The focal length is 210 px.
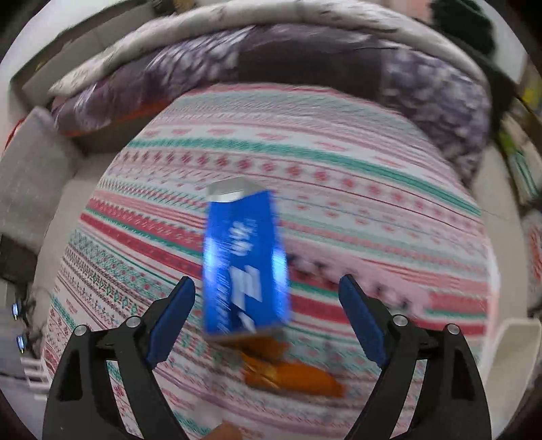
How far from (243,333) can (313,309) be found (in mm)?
71

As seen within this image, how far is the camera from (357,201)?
188mm

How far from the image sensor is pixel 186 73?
0.33m

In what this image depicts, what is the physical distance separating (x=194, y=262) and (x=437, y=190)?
282 mm

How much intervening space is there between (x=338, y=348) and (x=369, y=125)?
26.5cm

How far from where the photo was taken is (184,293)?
0.10 metres

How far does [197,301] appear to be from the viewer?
0.576 ft

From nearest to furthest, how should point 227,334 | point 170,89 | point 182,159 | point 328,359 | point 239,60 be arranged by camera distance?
point 227,334 → point 328,359 → point 182,159 → point 239,60 → point 170,89

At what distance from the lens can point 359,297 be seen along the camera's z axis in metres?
0.09

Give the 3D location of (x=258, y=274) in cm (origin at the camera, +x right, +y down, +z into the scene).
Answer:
(-0.5, 3.2, 12.9)

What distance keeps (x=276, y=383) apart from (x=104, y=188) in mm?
356

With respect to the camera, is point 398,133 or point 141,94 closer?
point 398,133

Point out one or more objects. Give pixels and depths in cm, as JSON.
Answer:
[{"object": "orange wrapper", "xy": [291, 376], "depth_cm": 12.0}, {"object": "patterned tablecloth", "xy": [339, 190], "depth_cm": 19.4}, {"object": "grey-and-purple quilt", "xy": [271, 58], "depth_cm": 27.8}, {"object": "blue carton", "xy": [246, 267], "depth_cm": 13.3}]

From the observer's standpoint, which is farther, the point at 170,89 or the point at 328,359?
the point at 170,89

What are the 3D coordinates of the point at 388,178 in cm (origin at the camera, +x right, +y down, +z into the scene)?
(12.9, -4.9, 19.2)

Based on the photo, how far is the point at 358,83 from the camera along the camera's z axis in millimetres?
263

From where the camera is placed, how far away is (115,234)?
219 millimetres

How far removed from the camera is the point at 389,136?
225 millimetres
